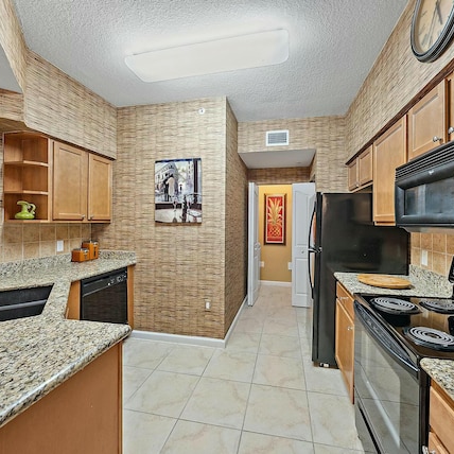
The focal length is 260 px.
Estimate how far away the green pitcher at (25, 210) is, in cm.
223.4
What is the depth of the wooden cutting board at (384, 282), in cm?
184.2
